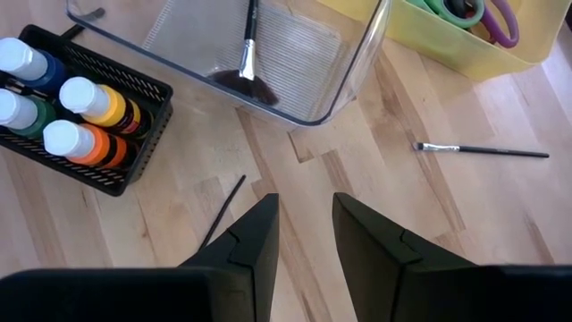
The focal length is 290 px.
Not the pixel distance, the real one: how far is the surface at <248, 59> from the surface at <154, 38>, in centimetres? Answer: 11.1 centimetres.
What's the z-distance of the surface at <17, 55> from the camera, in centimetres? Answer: 22.1 centimetres.
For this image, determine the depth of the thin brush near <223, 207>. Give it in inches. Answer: 12.2 inches.
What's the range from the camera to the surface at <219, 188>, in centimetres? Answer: 31.4 centimetres.
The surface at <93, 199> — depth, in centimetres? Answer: 30.9 centimetres.
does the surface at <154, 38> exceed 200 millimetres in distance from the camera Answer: Yes.
